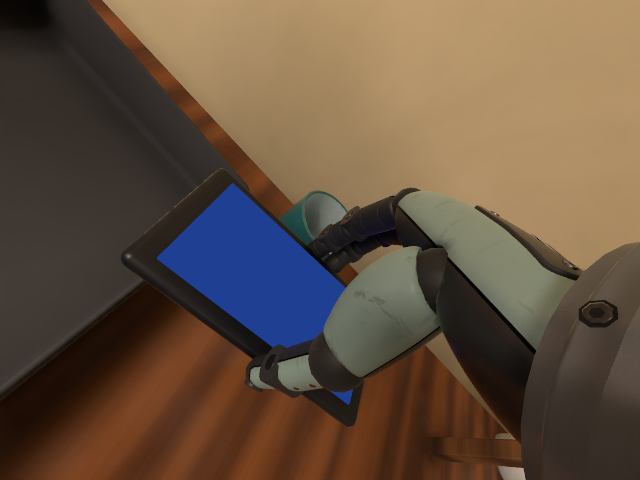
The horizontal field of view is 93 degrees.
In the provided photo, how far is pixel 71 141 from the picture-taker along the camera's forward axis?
0.708 ft

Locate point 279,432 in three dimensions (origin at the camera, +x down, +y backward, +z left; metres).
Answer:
(0.151, -0.239, 0.032)

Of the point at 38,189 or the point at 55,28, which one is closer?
the point at 38,189

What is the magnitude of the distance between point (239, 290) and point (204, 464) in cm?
14.6

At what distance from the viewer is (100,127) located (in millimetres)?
234

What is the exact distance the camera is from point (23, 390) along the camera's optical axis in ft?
0.514

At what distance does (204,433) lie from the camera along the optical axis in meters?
0.204

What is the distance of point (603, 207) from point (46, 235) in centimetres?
67.4

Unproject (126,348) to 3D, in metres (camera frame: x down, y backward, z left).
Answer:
(0.069, -0.193, 0.123)

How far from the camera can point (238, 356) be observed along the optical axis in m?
0.240

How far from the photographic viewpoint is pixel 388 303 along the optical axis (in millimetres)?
76

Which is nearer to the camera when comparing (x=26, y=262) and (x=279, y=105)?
(x=26, y=262)

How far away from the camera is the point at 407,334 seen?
0.248ft

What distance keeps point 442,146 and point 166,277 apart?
0.494 m

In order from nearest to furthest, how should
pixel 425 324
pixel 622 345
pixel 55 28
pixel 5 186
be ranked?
1. pixel 622 345
2. pixel 425 324
3. pixel 5 186
4. pixel 55 28

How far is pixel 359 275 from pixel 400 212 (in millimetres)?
31

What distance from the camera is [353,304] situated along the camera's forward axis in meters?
0.082

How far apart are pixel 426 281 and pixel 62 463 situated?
8.12 inches

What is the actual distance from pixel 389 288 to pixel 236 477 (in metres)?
0.212

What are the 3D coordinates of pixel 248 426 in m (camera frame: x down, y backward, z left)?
(0.138, -0.225, 0.053)

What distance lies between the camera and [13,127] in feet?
0.642

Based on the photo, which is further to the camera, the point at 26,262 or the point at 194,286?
the point at 26,262

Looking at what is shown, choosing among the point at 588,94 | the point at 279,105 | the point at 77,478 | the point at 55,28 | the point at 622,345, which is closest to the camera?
the point at 622,345
